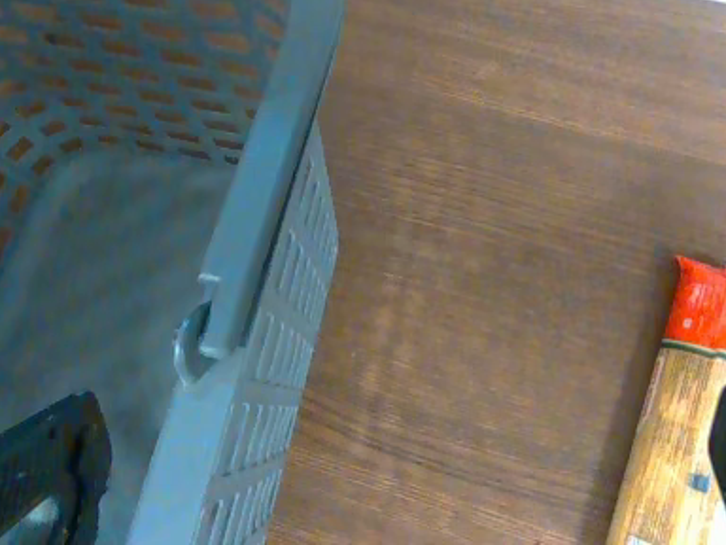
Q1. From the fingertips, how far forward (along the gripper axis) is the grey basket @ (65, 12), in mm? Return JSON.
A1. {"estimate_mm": 256}

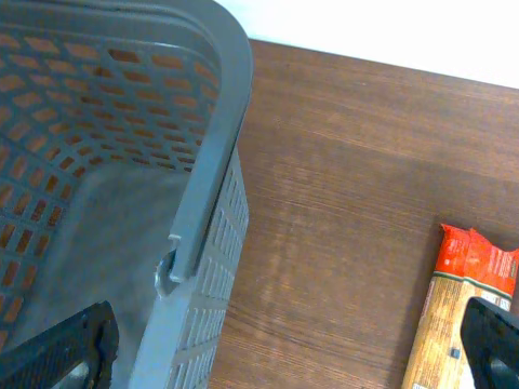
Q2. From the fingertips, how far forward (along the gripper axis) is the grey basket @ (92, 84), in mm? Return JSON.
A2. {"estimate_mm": 249}

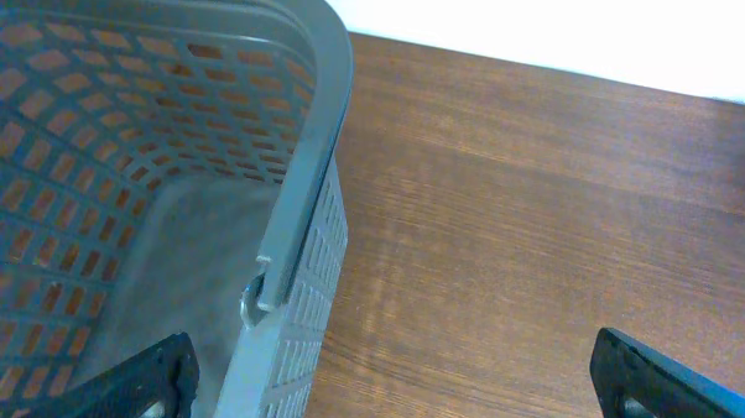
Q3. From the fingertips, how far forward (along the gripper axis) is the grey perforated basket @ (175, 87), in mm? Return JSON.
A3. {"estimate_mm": 257}

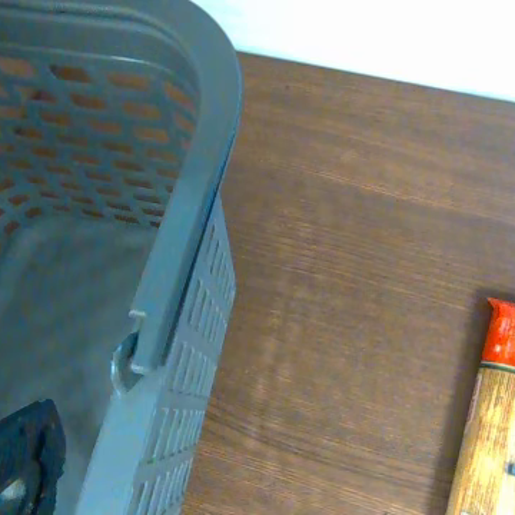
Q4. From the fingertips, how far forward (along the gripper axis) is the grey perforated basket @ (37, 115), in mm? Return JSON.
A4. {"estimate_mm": 250}

